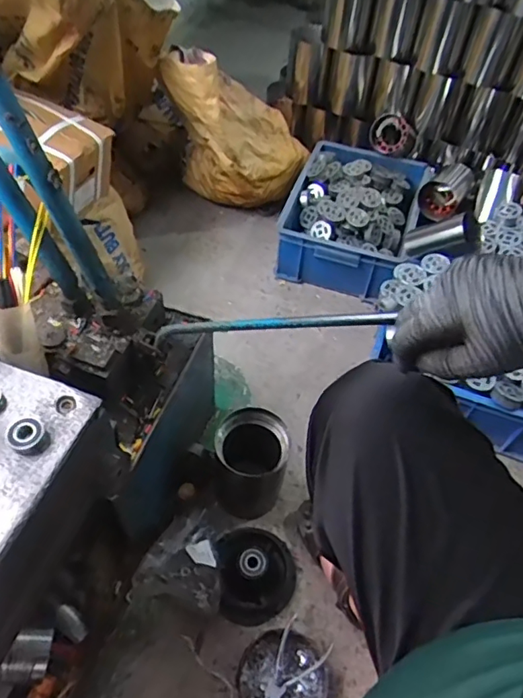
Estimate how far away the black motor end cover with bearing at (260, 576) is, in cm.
84.3
